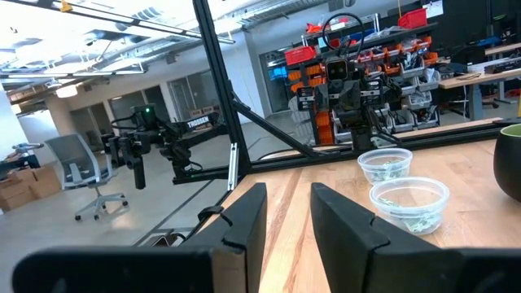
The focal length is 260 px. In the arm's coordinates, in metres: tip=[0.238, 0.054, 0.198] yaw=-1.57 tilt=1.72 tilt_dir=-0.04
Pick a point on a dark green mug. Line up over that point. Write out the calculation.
Dark green mug: pixel (507, 153)
Going straight down, the gripper lands: below the image
Gap right in the image ≈ 0.315 m
Gap up in the image ≈ 0.254 m
Image right, in the arm's axes = (cos(yaw), sin(yaw)) = (cos(-1.57), sin(-1.57)) = (0.001, -1.000)
Image up, in the arm's axes = (-sin(yaw), cos(yaw)) = (1.000, 0.001)
Move = gap right * image right + gap up * image up = 0.315 * (0.001, -1.000) + 0.254 * (1.000, 0.001) = (0.254, -0.315) m
Target = tip + move = (0.238, 0.054) + (0.254, -0.315) = (0.492, -0.261) m
Length of the move = sqrt(0.254^2 + (-0.315)^2) = 0.405 m
Lined up already (within 0.02 m)? 0.405 >= 0.02, so no
